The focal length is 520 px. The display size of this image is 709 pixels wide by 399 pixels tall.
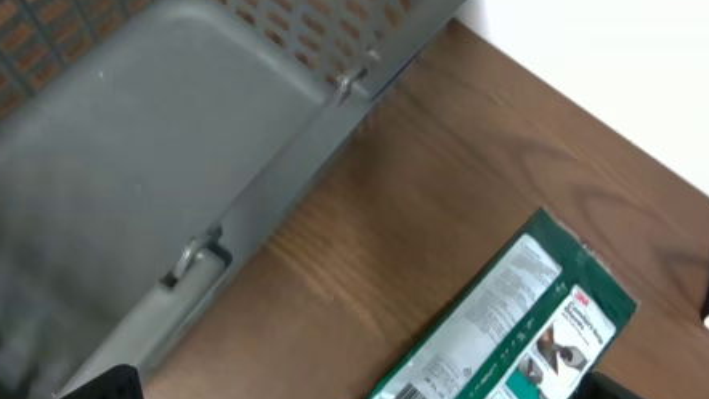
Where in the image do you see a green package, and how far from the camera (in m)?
[498,353], 0.454 m

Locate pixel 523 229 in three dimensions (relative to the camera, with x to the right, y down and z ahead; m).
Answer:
(0.172, 0.031, 0.525)

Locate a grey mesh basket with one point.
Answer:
[167,104]

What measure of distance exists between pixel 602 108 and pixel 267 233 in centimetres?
50.0

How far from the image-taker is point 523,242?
51.7cm

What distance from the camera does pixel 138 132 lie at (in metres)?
0.480

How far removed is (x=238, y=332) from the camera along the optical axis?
446mm

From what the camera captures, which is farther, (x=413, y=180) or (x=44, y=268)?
(x=413, y=180)

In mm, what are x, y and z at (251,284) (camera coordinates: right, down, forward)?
(-92, 76, 463)

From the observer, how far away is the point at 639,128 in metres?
0.574

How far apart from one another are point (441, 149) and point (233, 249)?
0.379 metres

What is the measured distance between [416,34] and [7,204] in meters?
0.386

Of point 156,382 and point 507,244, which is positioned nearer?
point 156,382

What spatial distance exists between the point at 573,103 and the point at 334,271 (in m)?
0.343

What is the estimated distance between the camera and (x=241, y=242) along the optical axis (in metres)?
0.200

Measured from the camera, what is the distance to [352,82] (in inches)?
8.78

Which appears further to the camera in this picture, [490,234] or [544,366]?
[490,234]

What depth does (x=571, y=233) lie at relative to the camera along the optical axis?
0.535 m

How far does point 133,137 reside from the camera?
47.9cm
